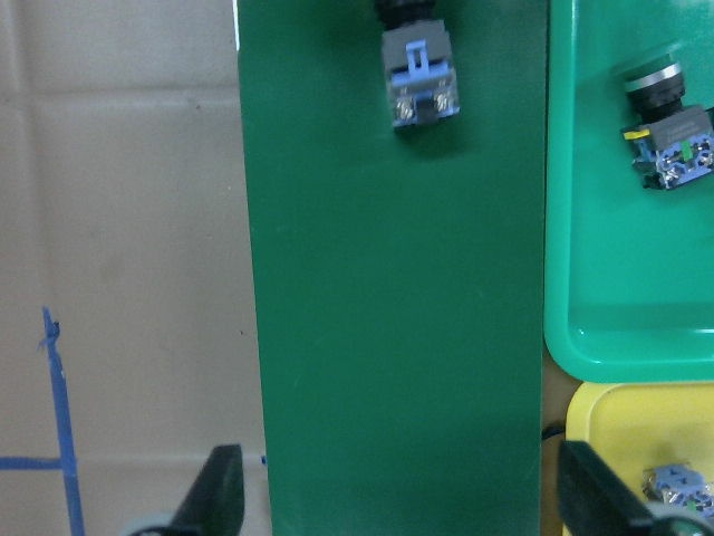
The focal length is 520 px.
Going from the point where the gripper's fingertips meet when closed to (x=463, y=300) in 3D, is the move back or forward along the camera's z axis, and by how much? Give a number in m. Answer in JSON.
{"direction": "forward", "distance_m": 0.107}

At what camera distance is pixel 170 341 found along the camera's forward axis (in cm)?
35.1

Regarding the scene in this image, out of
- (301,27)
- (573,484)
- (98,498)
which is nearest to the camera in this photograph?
(573,484)

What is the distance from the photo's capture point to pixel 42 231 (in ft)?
1.12

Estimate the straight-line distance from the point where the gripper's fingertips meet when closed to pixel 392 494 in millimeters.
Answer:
141

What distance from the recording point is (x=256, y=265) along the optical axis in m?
0.27

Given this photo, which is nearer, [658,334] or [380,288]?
[380,288]

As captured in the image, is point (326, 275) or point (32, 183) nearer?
point (326, 275)

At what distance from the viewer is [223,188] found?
0.33 m

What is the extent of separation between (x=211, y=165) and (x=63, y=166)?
0.10m

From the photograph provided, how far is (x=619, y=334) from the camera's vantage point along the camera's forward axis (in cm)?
33.6

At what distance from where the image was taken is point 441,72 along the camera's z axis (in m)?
0.24

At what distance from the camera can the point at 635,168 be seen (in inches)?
12.75

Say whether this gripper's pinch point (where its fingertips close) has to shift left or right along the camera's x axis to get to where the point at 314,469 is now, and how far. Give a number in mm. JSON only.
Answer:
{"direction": "left", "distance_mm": 36}

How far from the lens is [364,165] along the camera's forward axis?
25.7 centimetres

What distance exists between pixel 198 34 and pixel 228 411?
0.25m

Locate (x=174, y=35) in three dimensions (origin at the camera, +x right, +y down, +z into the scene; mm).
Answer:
(-114, -144, 320)

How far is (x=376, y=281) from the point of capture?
26.6 centimetres

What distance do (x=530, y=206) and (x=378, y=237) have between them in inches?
3.03

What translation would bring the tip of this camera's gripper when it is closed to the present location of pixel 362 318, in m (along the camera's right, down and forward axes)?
(-0.010, -0.031, 0.110)

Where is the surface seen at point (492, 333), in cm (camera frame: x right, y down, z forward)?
(6.9, 3.4, 26.9)

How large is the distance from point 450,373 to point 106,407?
24.3cm

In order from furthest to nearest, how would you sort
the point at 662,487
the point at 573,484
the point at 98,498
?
the point at 98,498, the point at 662,487, the point at 573,484

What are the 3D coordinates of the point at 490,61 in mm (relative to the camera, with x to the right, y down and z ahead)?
(63, -99, 248)

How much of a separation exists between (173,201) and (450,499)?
0.807 feet

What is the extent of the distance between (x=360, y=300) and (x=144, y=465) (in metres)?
0.22
